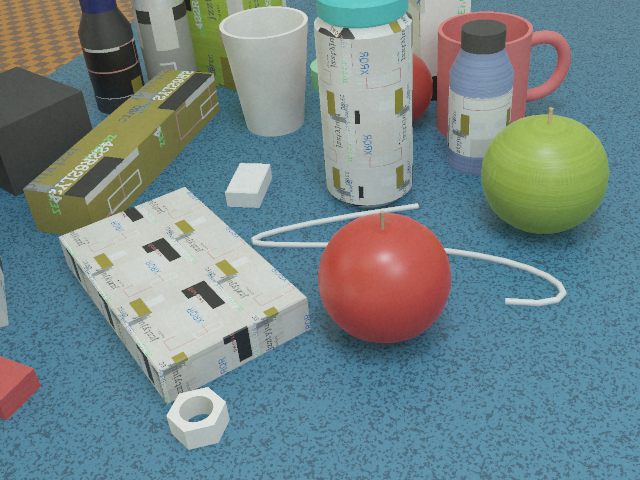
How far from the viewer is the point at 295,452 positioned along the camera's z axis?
369 millimetres

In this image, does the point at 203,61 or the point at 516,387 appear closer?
the point at 516,387

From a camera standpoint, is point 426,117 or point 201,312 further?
point 426,117

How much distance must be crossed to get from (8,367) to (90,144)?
8.10 inches

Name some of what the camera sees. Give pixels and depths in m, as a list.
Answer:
- cup (268, 66): 0.585 m

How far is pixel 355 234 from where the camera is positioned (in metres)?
0.40

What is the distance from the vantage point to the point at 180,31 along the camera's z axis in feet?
2.17

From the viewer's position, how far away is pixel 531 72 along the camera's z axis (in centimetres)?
69.1

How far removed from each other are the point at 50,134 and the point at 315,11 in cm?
38.4

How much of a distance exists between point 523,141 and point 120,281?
25.4 centimetres

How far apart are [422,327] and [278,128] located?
27.7cm

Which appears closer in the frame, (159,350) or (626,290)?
(159,350)

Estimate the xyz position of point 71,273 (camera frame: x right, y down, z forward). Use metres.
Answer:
(-0.162, 0.022, 0.498)

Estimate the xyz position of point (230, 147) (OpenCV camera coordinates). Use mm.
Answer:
(-73, -75, 620)

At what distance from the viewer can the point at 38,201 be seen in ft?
1.71

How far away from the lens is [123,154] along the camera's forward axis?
54.7 centimetres

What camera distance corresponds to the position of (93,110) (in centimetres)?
69.5

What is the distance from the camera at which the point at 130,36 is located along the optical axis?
66.1cm
